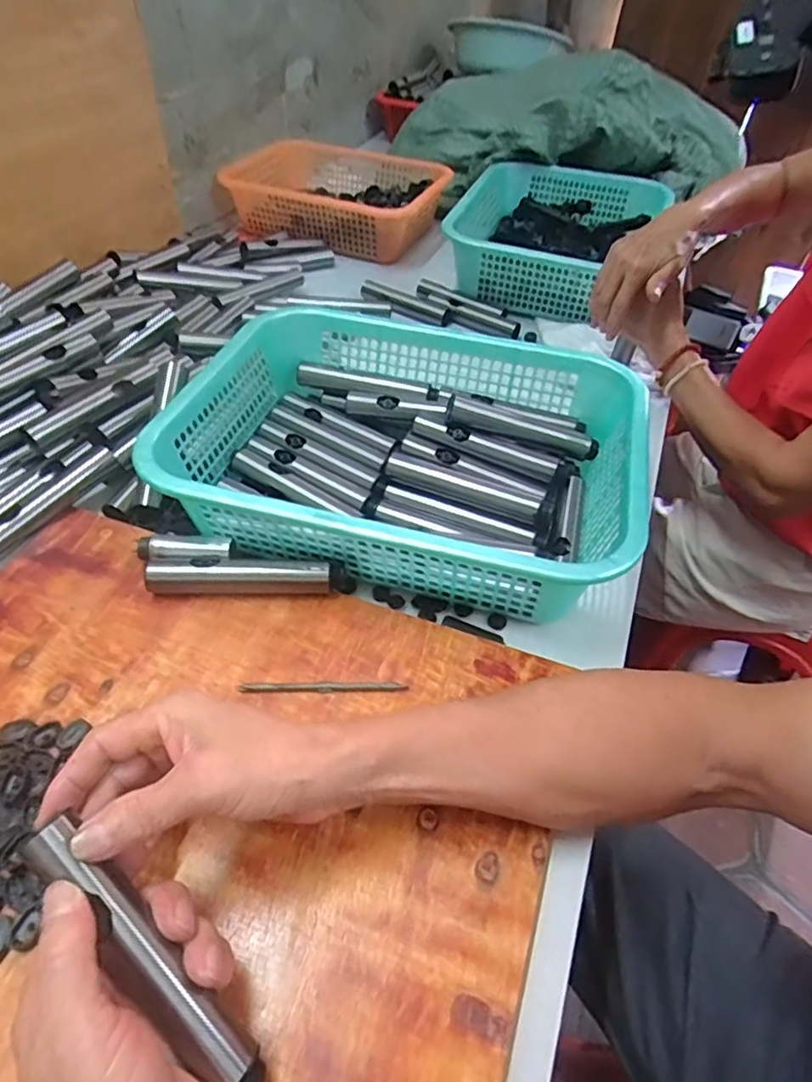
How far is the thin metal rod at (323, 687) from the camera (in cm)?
43.5
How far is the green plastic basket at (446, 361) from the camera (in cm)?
55.4
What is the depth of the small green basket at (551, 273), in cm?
95.6
